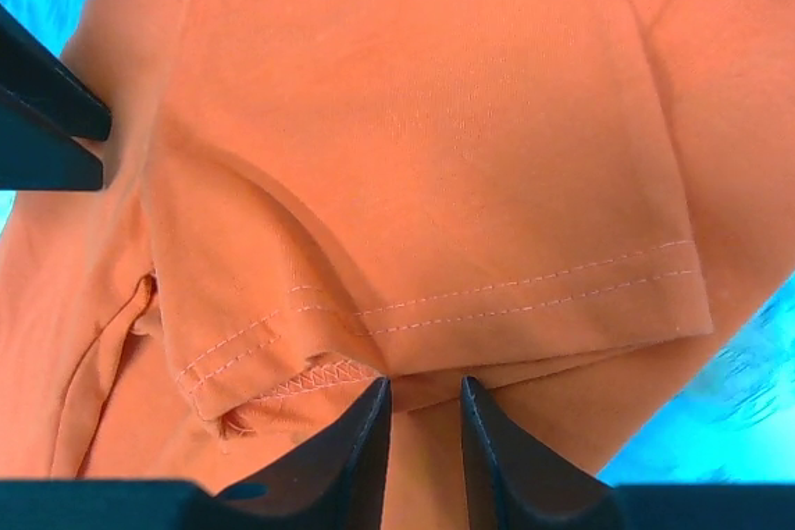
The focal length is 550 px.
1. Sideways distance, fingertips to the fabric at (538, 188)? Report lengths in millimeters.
28 mm to the right
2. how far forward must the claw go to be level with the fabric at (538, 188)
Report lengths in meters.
0.028 m
